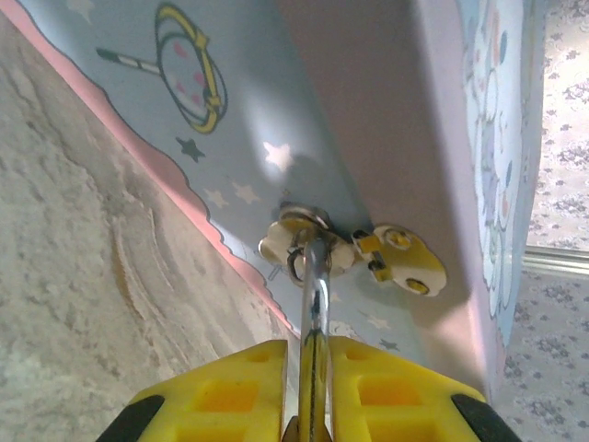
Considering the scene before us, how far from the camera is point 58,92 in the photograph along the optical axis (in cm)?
7.4

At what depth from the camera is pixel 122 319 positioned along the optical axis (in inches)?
3.55

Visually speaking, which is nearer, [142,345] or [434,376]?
[434,376]

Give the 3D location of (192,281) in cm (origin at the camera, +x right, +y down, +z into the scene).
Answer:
(-3.1, 1.8, 10.7)

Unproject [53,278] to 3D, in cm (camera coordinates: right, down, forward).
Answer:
(-5.3, 1.2, 7.7)

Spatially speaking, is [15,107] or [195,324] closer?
[15,107]

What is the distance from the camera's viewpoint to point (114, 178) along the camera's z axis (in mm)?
86

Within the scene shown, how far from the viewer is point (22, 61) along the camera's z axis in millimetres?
69

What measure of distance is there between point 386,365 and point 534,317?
786mm

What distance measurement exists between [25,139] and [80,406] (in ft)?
0.200

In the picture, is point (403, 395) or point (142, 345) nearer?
point (403, 395)

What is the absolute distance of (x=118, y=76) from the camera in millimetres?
66

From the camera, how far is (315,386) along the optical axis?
0.071m

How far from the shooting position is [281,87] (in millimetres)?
52

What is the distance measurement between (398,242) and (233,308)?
7.3 cm

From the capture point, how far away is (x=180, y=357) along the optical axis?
10.5cm
